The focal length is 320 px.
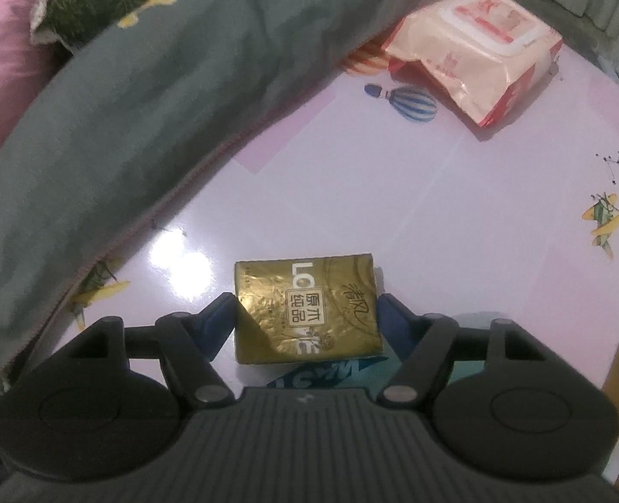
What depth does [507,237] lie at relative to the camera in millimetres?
196

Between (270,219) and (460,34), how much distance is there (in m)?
0.213

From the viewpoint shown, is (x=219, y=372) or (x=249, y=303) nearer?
(x=249, y=303)

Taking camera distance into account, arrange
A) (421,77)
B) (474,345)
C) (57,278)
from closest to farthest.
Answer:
(474,345) → (57,278) → (421,77)

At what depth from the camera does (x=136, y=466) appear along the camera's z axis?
0.039 metres

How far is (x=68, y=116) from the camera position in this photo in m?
0.163

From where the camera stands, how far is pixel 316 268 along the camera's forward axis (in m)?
0.146

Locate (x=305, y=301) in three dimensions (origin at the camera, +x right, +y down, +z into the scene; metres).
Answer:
(-0.002, 0.022, 0.142)

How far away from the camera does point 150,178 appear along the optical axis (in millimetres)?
196

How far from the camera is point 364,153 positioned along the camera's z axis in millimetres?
224

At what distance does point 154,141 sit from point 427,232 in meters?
0.192

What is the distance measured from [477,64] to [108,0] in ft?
1.233

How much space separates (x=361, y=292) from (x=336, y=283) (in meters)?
0.012

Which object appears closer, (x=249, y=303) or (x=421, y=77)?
(x=249, y=303)

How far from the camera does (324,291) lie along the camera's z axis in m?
0.143

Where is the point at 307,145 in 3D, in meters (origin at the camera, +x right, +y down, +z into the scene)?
(-0.001, -0.079, 0.229)

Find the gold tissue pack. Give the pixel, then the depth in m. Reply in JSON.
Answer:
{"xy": [306, 306], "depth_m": 0.142}

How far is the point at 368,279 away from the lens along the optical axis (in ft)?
0.472
